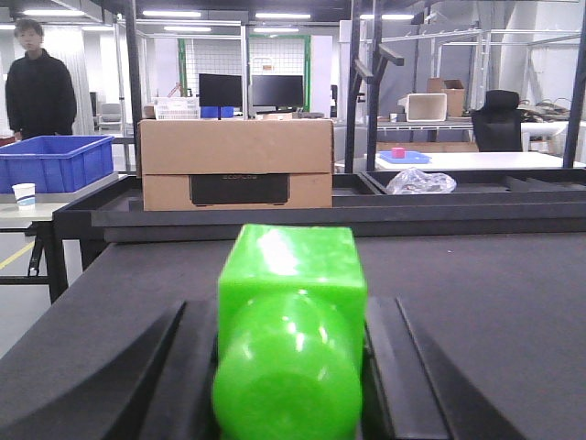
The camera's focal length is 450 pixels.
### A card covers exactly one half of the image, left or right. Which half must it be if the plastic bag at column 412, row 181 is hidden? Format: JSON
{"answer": "right"}

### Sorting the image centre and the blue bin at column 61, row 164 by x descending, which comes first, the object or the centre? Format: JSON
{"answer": "the centre"}

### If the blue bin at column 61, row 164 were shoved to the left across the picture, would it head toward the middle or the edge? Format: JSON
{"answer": "the edge"}

